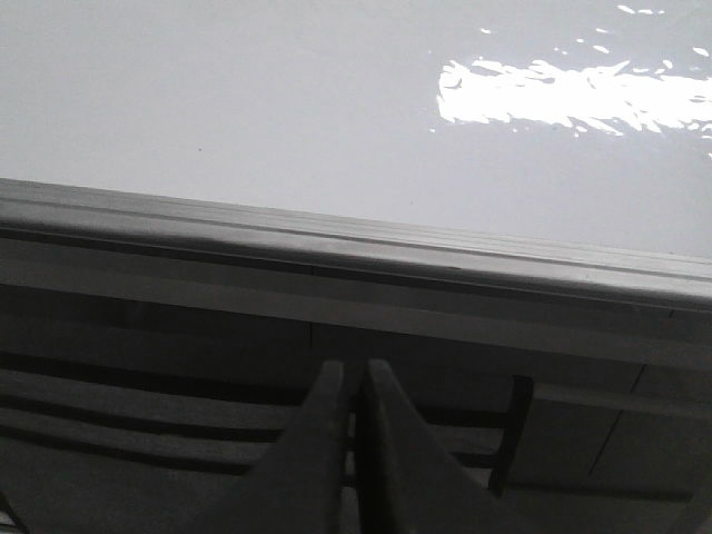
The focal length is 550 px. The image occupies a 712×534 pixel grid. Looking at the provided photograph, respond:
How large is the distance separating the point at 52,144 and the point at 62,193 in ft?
0.087

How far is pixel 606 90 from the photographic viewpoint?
24.9cm

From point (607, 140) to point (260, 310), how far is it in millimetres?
186

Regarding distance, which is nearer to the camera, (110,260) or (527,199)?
(527,199)

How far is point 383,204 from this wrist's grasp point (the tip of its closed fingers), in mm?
140

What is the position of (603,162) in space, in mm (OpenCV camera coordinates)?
(109, -36, 243)

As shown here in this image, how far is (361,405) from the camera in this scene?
102 mm

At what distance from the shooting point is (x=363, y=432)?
0.099 m

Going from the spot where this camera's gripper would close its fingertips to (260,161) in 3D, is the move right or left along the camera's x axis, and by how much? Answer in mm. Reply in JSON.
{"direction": "left", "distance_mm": 44}

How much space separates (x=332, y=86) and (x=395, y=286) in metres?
0.098

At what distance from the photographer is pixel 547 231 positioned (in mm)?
240

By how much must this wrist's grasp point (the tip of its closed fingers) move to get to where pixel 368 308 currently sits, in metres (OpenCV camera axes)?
(0.006, -0.001, 0.155)

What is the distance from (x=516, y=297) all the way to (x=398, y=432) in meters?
0.172

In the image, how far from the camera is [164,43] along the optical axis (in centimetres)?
26.4

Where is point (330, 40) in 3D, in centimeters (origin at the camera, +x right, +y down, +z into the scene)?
(-1.2, -9.7, 26.0)

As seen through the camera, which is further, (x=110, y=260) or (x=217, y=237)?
(x=110, y=260)

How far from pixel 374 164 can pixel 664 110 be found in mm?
131

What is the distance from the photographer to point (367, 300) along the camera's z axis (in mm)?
265

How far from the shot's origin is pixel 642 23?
253 millimetres

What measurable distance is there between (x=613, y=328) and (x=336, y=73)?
175 mm

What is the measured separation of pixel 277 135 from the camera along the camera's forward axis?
0.254m

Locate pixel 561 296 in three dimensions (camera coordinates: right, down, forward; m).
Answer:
(0.088, 0.022, 0.237)

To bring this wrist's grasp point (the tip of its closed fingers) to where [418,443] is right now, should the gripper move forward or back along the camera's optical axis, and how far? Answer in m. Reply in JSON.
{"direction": "back", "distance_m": 0.035}

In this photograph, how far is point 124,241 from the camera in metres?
0.247
